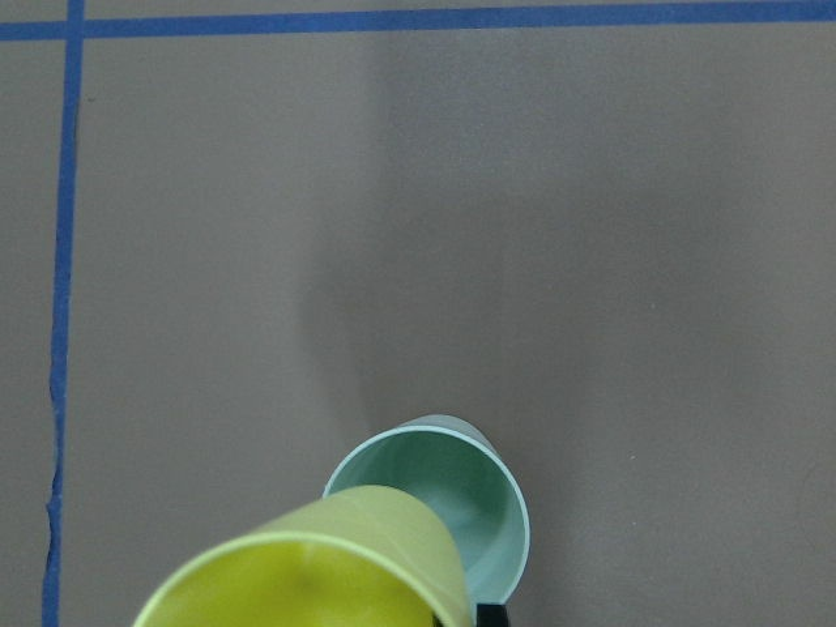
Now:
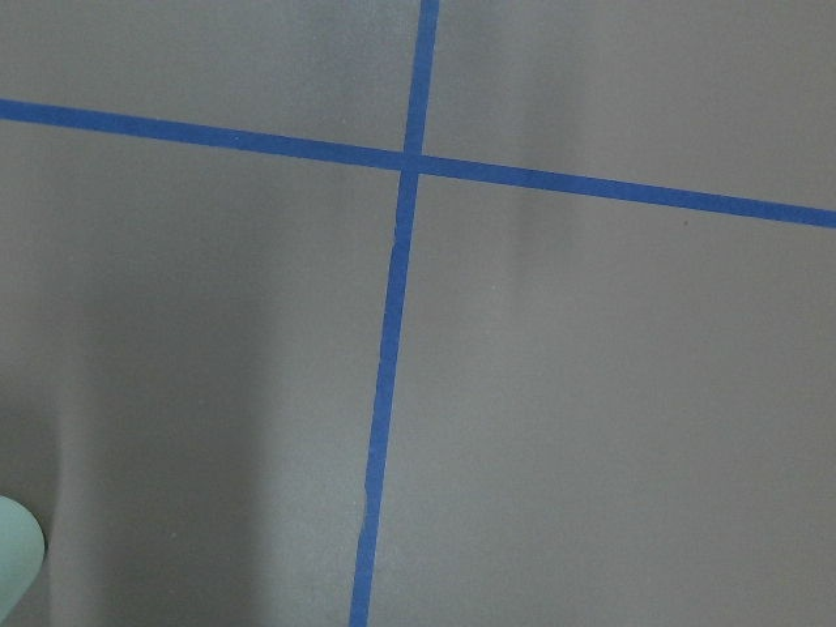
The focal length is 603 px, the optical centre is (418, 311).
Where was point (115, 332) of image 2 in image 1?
[554, 235]
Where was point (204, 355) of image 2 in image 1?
[652, 253]
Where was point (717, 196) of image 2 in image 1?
out of view
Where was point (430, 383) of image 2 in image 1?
out of view
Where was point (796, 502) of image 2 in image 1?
out of view
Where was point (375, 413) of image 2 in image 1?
out of view
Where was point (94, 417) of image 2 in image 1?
[538, 328]
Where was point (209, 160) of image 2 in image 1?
[641, 38]
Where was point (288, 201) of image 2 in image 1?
[732, 72]
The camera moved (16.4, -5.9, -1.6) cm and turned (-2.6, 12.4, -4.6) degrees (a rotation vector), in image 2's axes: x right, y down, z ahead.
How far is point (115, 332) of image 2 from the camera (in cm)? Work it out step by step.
In image 1: (554, 235)
Lens distortion: small
With the camera's turn undone = (554, 235) rotated by (2.6, -12.4, 4.6) degrees = (428, 215)
Shift in x = 428 - 115 = 313 px
Pixels from centre = 428 - 418 = 10 px
Depth = (focal length * move right - pixels from centre * move ahead) / shift = (603 * 16.4 - 10 * (-1.6)) / 313 = (9889.2 - (-16)) / 313 = 9905.2 / 313 = 31.6 cm
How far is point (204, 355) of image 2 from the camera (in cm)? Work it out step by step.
In image 1: (652, 253)
Lens distortion: small
With the camera's turn undone = (652, 253) rotated by (2.6, -12.4, 4.6) degrees = (517, 242)
Shift in x = 517 - 204 = 313 px
Pixels from centre = 517 - 418 = 99 px
Depth = (focal length * move right - pixels from centre * move ahead) / shift = (603 * 16.4 - 99 * (-1.6)) / 313 = (9889.2 - (-158.4)) / 313 = 10047.6 / 313 = 32.1 cm
